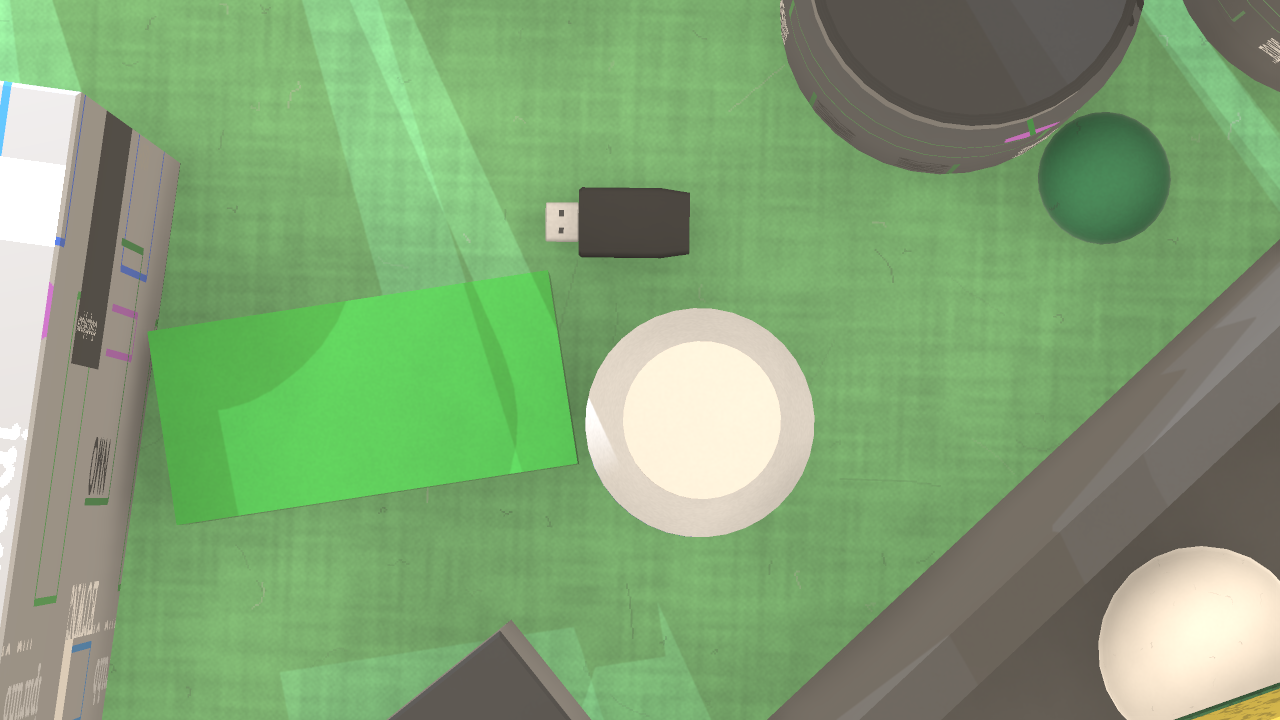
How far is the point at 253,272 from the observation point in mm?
1089

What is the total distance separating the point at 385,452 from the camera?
1.060 m

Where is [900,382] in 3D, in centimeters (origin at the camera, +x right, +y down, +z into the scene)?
(5.5, 0.5, 108.9)

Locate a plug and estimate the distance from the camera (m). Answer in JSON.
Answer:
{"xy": [623, 222], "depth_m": 1.082}

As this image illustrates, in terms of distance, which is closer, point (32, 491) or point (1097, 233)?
point (32, 491)

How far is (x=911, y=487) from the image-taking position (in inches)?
42.84

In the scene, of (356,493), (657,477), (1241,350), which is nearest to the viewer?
(1241,350)

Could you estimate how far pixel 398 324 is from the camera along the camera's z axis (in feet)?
3.478

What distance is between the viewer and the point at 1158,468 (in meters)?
0.868

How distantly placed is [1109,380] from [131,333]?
20.8 centimetres

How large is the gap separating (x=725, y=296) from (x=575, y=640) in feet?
0.260

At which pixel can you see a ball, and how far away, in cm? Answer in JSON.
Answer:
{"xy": [1104, 178], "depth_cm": 106.2}

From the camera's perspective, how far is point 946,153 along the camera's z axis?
40.21 inches

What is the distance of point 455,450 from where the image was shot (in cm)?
106.0

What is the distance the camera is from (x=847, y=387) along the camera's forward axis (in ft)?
3.572

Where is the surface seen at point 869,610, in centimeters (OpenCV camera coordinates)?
(4.8, 5.3, 108.7)

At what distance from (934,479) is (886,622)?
55mm

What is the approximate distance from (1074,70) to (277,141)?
0.639 ft

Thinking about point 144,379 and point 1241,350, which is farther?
point 144,379
